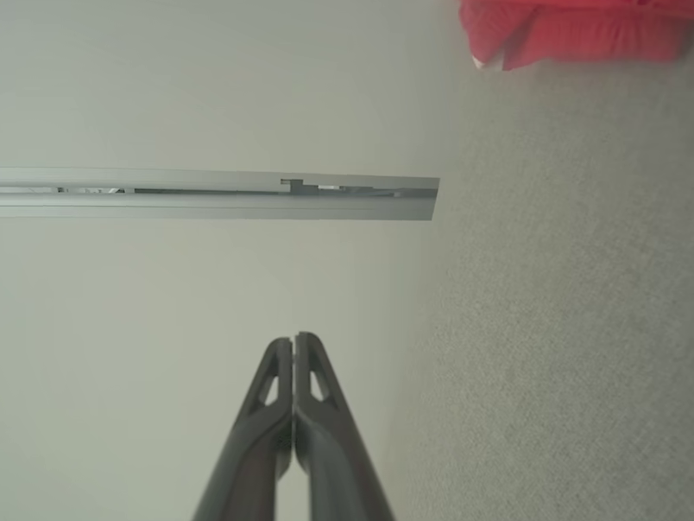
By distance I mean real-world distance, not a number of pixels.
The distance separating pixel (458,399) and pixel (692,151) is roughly 205 mm.
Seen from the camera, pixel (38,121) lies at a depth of 597 mm.
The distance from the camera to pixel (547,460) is 208 mm.
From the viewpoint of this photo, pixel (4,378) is 724 mm away.
